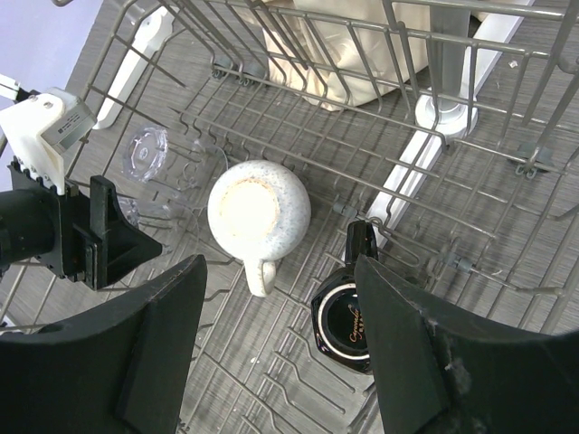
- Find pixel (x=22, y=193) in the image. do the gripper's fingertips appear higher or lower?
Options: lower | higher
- lower
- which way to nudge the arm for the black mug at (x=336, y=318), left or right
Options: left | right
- right
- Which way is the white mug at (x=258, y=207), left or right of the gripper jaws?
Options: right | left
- left
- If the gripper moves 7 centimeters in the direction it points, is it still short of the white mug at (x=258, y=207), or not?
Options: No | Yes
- Yes
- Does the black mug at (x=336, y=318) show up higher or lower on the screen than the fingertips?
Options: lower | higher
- lower
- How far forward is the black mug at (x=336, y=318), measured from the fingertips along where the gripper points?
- 15 millimeters
